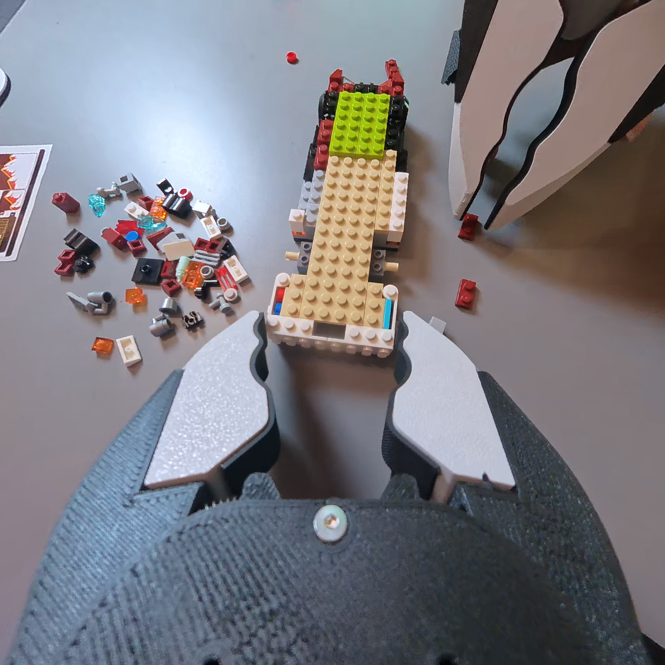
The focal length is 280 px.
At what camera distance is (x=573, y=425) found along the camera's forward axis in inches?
5.46

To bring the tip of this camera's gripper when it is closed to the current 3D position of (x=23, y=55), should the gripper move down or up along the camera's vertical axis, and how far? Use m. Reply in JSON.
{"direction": "up", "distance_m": 0.229}

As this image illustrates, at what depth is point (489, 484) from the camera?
0.060 metres

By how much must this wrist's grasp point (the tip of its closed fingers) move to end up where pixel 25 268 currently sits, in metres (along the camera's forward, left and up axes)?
(0.035, 0.196, 0.032)

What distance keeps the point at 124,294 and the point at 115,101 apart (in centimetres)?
17.0

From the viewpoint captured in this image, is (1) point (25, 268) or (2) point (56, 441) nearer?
(2) point (56, 441)

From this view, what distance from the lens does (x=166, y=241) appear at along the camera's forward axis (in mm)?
172

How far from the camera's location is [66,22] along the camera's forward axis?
0.250 metres

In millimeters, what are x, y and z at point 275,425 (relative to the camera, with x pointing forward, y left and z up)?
(74, 15, -25)

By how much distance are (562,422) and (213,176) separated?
0.256 metres

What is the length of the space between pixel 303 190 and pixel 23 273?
186mm

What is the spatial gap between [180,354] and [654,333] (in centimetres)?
25.9

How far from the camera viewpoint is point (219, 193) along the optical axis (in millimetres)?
190

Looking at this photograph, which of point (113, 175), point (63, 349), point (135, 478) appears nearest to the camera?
point (135, 478)

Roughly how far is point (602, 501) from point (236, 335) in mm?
180

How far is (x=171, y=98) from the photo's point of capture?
217mm

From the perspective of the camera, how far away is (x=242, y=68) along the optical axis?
0.223 m

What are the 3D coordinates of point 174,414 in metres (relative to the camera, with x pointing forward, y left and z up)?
(0.075, 0.042, -0.022)

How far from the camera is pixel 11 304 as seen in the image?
17.2 cm

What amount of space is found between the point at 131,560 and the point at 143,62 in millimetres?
342

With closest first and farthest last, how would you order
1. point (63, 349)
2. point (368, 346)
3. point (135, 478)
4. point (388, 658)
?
point (388, 658), point (135, 478), point (368, 346), point (63, 349)

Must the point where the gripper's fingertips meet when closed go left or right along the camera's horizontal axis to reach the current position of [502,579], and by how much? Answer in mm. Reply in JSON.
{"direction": "right", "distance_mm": 27}

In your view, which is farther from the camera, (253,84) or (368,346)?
(253,84)

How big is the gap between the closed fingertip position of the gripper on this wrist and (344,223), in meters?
0.053

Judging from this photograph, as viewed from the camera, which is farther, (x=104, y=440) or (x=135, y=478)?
(x=104, y=440)

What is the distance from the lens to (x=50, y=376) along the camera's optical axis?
157 mm

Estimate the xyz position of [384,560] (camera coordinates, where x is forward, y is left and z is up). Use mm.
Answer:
(45, -8, -37)
